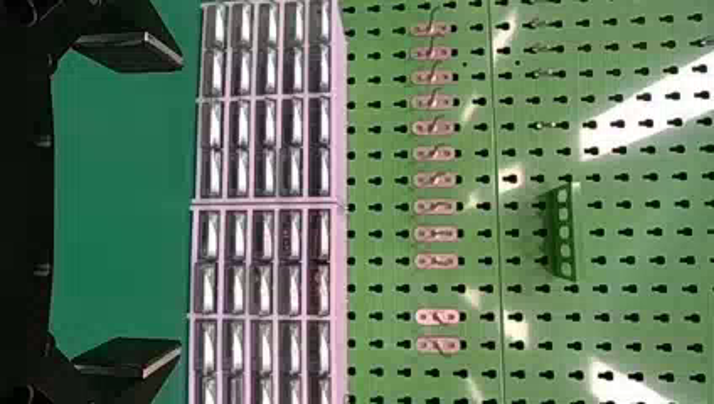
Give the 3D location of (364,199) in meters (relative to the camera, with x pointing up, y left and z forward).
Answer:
(0.011, -0.011, 0.686)

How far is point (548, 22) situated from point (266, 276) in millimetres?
692

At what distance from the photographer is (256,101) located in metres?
0.563

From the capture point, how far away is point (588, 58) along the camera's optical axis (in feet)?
2.220

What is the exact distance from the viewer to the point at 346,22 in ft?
2.371

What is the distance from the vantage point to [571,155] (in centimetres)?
66.2

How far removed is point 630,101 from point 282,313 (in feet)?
2.355

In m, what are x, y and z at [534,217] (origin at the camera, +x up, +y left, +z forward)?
(-0.023, -0.319, 0.657)

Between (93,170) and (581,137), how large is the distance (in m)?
0.749

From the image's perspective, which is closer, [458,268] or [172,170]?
[172,170]

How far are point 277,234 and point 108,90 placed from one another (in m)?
0.269

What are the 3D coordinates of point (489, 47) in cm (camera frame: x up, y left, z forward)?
(30.2, -25.0, 69.3)

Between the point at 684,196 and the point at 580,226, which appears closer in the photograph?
the point at 580,226

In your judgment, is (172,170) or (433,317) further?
(433,317)

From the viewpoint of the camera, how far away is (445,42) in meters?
0.702

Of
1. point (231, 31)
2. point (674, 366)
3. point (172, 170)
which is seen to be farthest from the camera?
point (674, 366)

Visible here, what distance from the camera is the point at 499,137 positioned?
2.219ft

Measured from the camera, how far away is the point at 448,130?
2.247 ft

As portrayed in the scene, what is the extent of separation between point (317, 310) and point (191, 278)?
197 mm

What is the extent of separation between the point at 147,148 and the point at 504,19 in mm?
664

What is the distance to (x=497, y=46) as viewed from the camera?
69.3 centimetres

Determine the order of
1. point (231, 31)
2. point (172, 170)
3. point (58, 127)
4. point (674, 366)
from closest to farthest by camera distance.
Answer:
1. point (58, 127)
2. point (172, 170)
3. point (231, 31)
4. point (674, 366)

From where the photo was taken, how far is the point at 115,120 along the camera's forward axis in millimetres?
400
